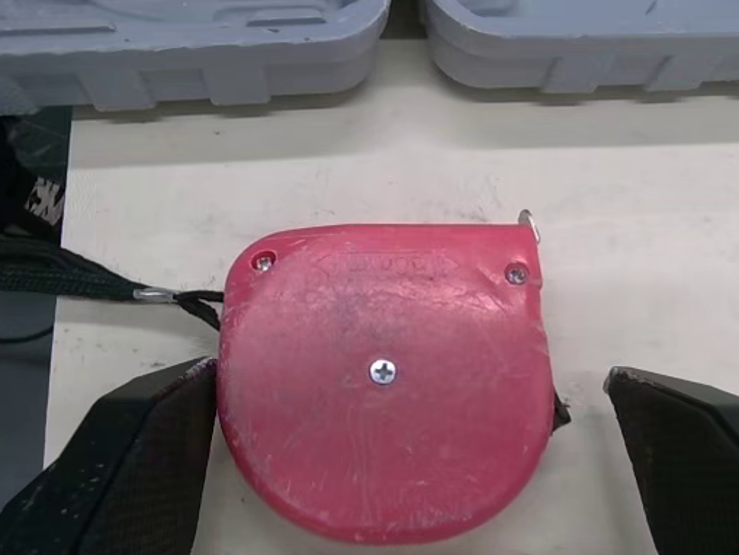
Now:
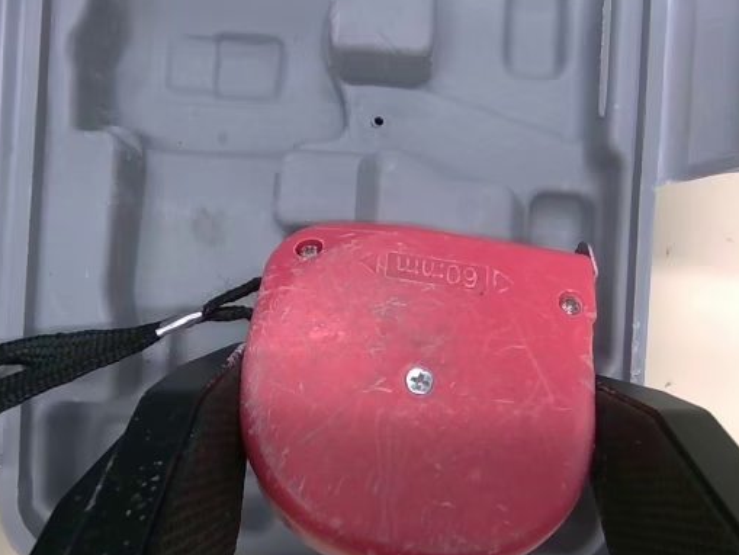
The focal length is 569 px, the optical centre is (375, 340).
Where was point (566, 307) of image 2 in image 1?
moved
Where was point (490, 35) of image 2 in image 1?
out of view
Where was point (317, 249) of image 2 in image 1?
moved
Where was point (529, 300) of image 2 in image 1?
moved
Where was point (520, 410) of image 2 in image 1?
moved
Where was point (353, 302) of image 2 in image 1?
moved
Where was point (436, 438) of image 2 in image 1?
moved
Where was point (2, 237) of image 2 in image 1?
out of view
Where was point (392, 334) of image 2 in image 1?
moved
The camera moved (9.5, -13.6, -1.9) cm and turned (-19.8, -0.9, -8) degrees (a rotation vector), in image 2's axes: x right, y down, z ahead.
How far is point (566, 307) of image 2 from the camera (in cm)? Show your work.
Match in image 1: it moved, so can't triangulate
Depth ≈ 9.7 cm
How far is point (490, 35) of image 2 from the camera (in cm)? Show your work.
Match in image 1: out of view, so can't triangulate
Depth ≈ 11.9 cm
